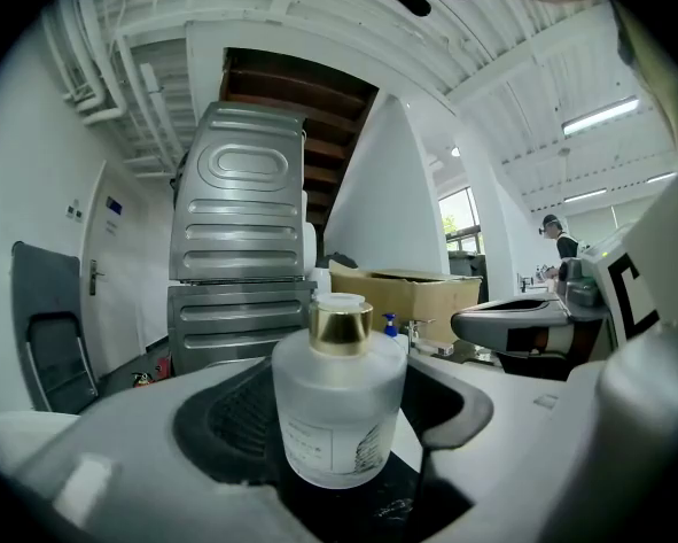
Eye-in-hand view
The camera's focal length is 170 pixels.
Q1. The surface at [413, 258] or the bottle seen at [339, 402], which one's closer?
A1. the bottle seen at [339, 402]

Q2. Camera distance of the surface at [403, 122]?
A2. 1.088 metres

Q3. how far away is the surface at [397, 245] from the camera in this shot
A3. 1.259 metres

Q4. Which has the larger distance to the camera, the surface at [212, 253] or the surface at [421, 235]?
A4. the surface at [421, 235]

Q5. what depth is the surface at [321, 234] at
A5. 2.361 metres

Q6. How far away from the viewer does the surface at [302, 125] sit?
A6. 0.689 metres

